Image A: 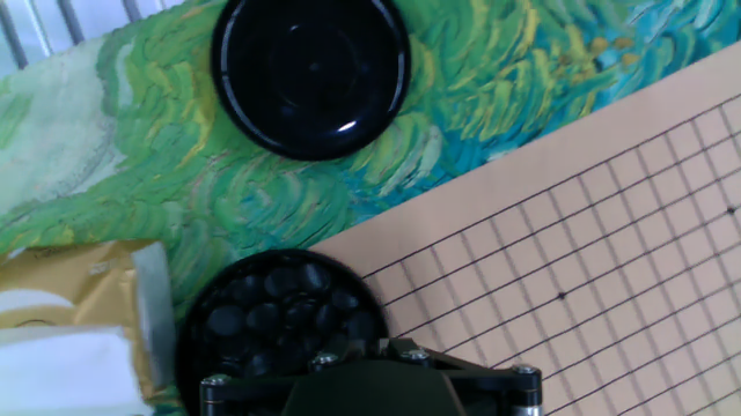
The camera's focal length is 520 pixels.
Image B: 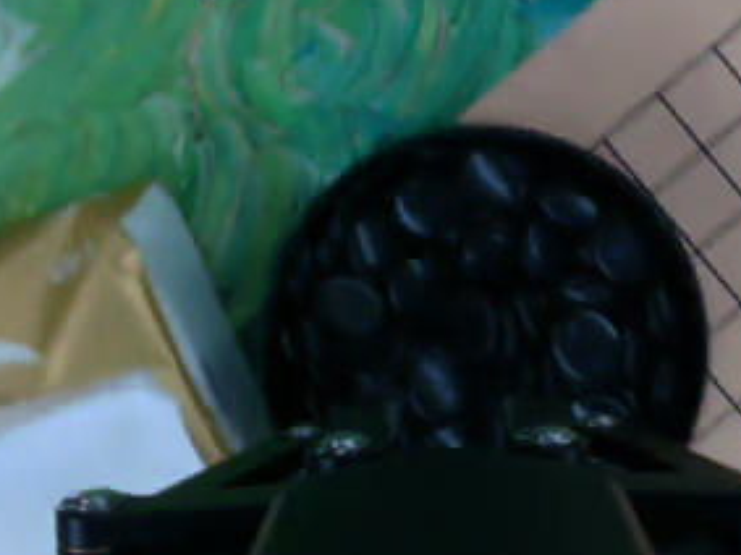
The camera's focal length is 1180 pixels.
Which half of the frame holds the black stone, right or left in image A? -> left
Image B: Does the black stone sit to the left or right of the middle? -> right
